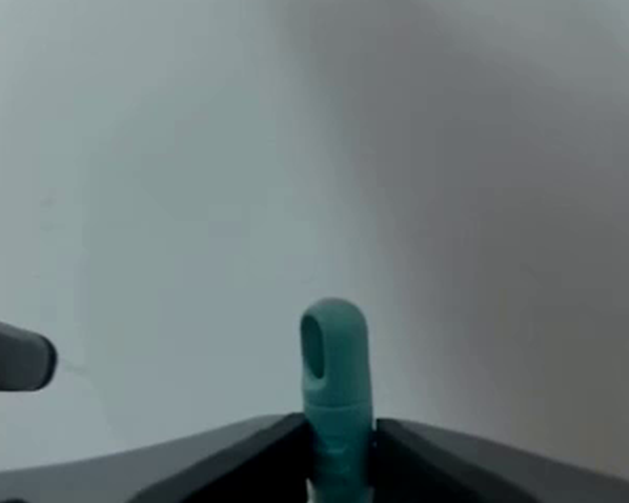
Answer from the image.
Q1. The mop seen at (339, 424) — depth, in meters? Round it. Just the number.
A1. 0.10

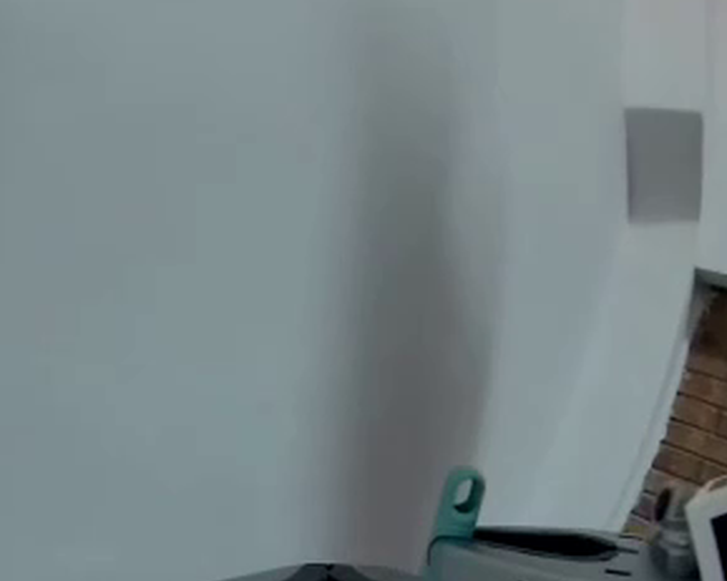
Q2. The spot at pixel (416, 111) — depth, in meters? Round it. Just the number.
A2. 0.28

